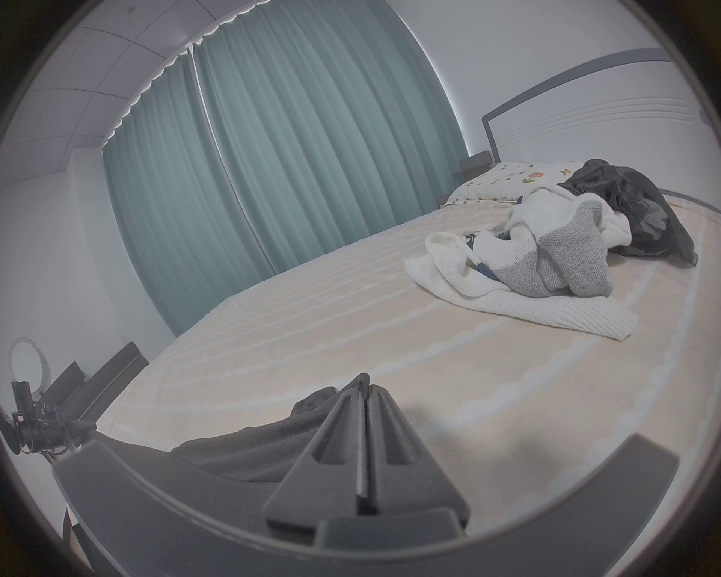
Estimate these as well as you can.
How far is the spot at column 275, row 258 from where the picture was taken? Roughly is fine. 1.41 meters
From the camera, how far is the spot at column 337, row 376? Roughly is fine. 0.21 meters
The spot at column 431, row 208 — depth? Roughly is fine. 1.37 meters
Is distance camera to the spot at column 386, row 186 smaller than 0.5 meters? No
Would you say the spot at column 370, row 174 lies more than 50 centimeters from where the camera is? Yes
